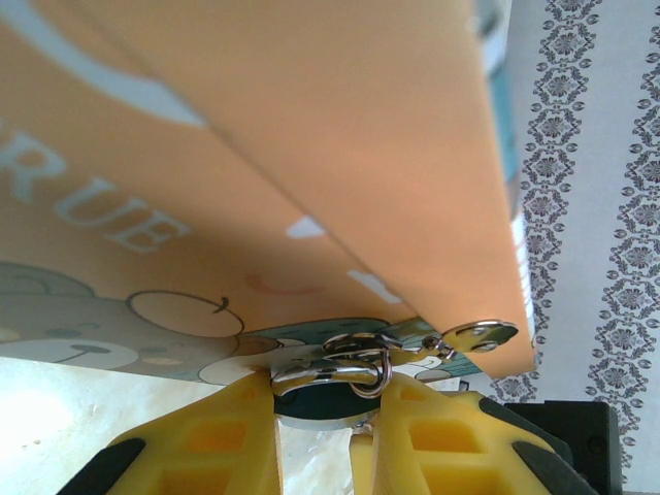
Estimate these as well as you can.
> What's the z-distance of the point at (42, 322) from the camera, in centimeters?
Approx. 7.4 centimeters.
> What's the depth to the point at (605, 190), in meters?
Approx. 0.578 meters.
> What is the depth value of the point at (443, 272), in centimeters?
Approx. 5.8 centimeters.
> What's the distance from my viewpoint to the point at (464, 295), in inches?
Approx. 2.5 inches.
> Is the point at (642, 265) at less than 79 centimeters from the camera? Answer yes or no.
Yes.
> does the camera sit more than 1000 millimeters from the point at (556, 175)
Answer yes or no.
No.
